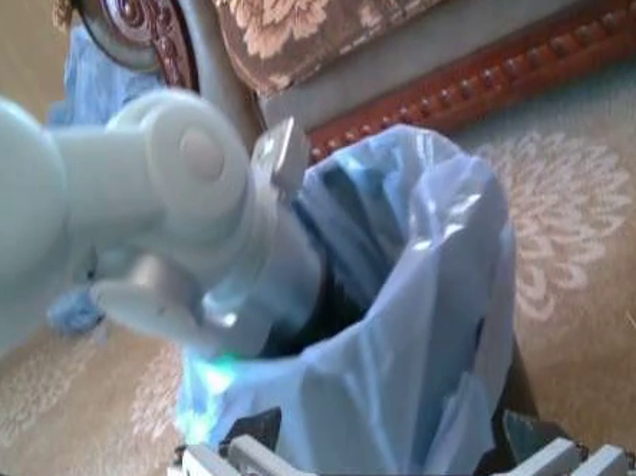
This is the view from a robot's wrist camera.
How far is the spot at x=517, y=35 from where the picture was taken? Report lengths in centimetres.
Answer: 76.9 cm.
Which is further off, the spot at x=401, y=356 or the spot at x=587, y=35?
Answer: The spot at x=587, y=35.
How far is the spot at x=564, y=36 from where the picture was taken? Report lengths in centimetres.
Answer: 73.2 cm.
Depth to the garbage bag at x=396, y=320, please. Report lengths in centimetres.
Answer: 25.0 cm.
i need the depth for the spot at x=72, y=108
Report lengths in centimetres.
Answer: 155.9 cm.
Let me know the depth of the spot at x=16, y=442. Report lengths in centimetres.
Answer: 109.5 cm.
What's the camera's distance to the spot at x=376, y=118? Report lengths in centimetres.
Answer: 90.0 cm.
